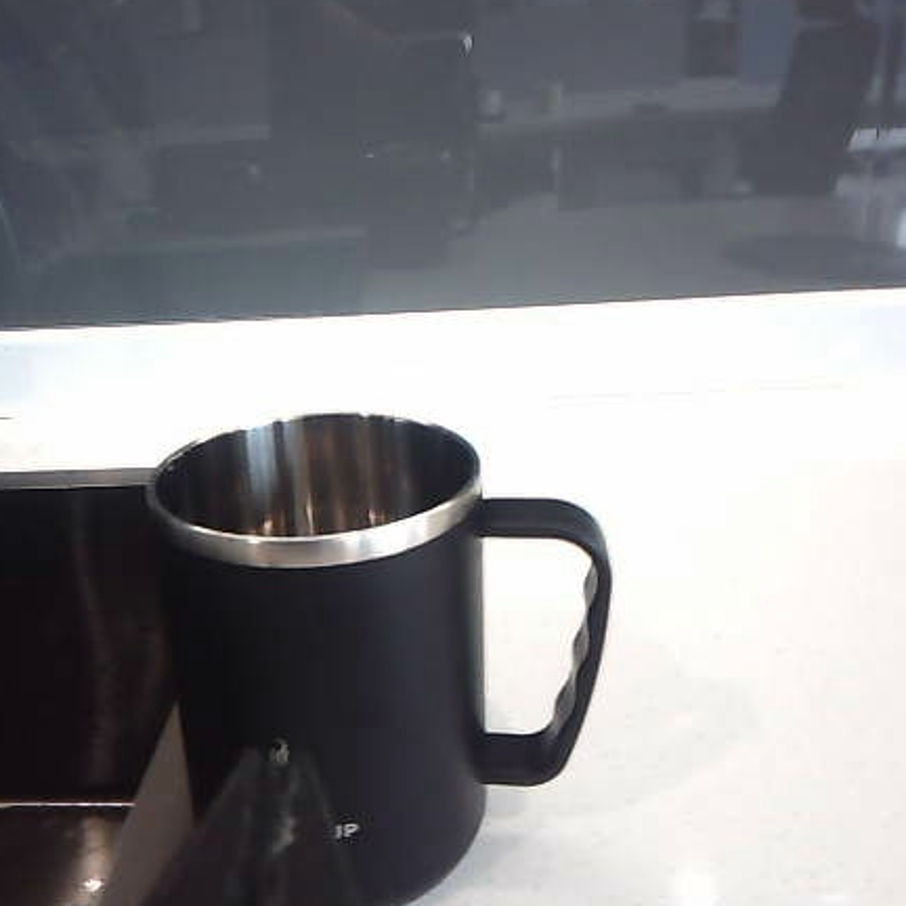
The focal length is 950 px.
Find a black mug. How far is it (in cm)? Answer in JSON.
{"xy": [321, 542], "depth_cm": 20.2}
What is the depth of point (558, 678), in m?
0.335
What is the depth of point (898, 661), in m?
0.336
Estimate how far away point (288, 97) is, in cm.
57.9
